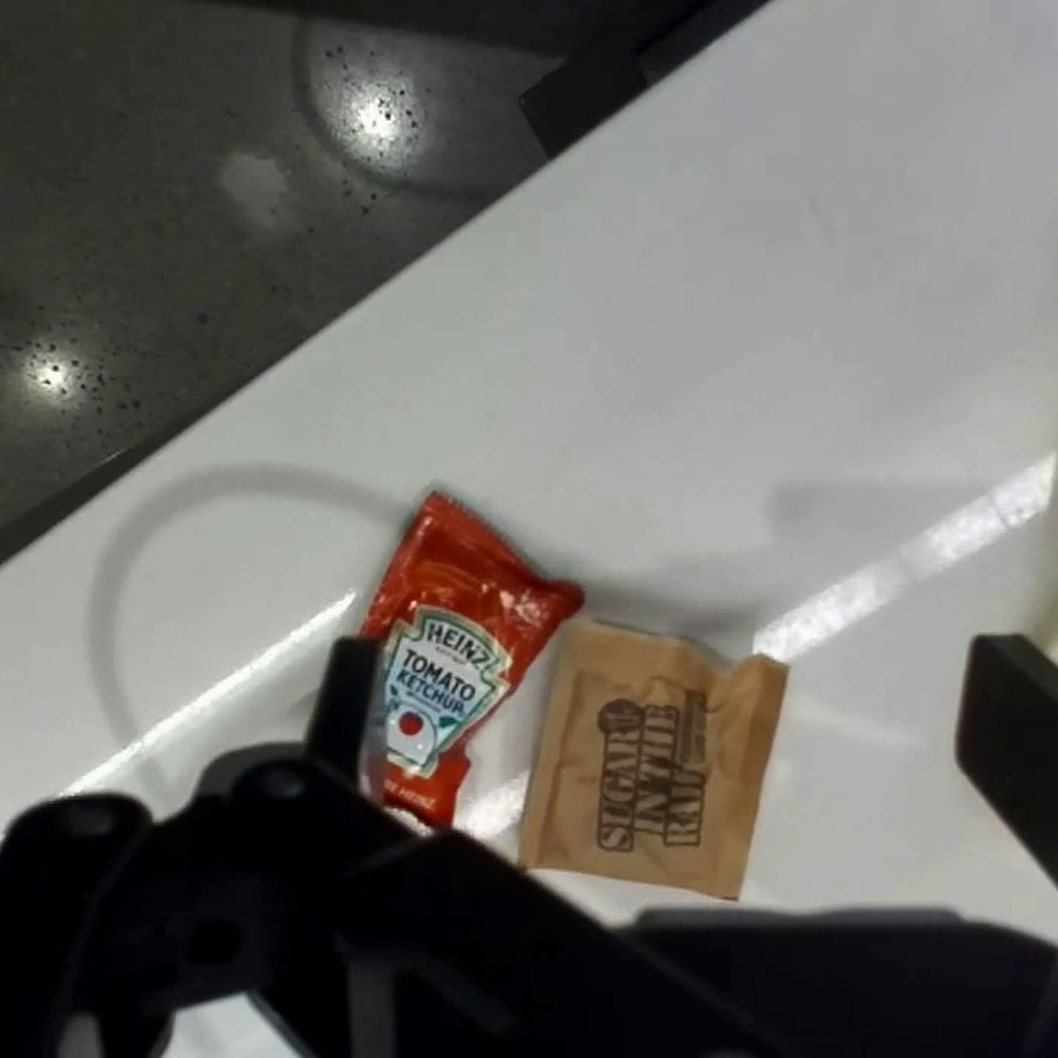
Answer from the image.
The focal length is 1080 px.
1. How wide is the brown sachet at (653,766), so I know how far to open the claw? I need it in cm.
About 5.0 cm.
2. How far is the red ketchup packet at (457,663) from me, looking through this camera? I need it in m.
The camera is 0.234 m from the red ketchup packet at (457,663).
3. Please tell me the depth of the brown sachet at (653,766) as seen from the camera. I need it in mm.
Somewhere near 236 mm.
